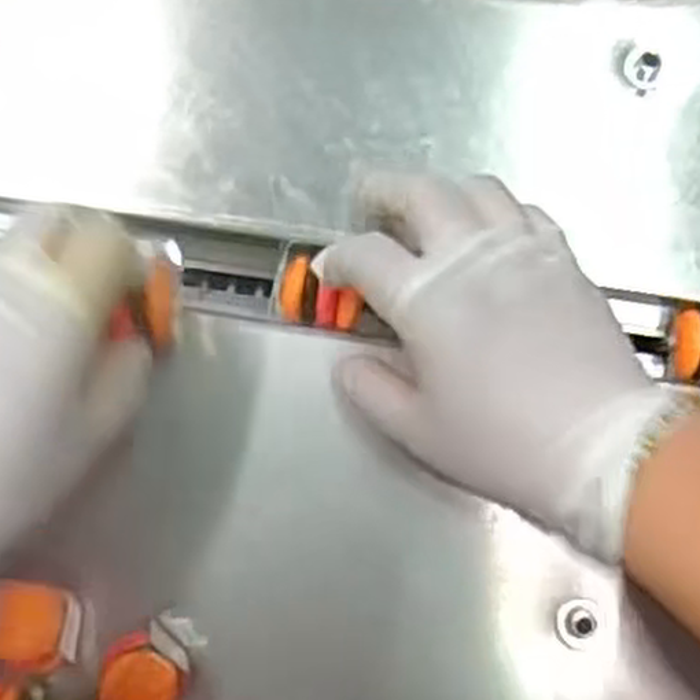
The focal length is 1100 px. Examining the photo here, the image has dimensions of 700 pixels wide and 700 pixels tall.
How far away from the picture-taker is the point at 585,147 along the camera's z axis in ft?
1.493

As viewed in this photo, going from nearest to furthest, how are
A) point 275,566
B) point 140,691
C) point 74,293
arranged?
1. point 74,293
2. point 140,691
3. point 275,566

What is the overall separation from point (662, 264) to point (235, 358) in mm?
179

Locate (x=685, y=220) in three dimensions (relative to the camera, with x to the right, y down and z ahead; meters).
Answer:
(0.139, -0.054, 0.448)

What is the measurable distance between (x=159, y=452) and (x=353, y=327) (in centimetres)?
9.2

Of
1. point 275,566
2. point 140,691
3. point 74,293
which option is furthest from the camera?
point 275,566

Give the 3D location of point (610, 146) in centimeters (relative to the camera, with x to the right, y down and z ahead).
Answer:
(10.9, -8.5, 45.3)

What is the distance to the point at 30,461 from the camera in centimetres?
34.5

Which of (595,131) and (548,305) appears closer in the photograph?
(548,305)

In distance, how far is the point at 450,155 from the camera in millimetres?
456

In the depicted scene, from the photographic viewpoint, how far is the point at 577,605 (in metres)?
0.434

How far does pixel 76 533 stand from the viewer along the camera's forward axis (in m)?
0.443

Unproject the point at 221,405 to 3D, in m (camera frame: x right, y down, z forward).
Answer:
(-0.051, 0.022, 0.442)

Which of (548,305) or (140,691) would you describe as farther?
(140,691)

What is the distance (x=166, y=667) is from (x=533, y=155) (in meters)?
0.247

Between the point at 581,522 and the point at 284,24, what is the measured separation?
0.798ft

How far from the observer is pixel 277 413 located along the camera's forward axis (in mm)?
443

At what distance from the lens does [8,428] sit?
337 mm

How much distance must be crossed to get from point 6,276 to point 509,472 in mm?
170

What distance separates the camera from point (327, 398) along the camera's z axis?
44.5 cm

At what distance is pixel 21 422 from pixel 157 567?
0.121 metres

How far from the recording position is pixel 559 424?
352 millimetres
